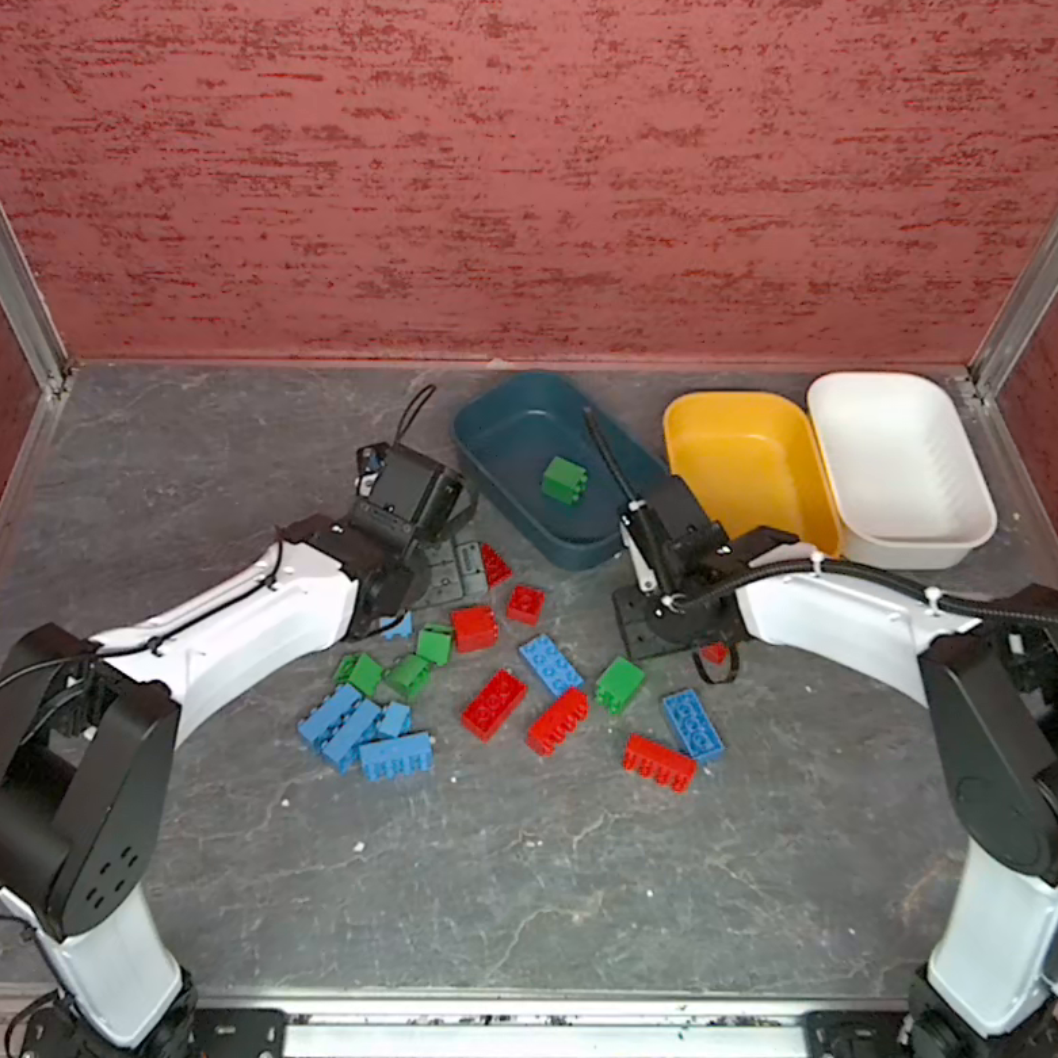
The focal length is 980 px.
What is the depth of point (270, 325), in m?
1.230
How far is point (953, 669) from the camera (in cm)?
50.4
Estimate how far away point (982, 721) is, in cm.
49.8
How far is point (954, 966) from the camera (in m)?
0.645
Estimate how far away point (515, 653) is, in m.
0.979
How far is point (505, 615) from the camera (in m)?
1.009
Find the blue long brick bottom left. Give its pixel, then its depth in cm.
(384, 759), 89.0 cm
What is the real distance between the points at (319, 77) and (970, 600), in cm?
75.1
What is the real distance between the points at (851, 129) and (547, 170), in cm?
31.2
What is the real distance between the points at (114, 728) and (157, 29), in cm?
72.1
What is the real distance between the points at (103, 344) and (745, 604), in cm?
92.7
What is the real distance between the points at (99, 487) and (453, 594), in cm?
51.1
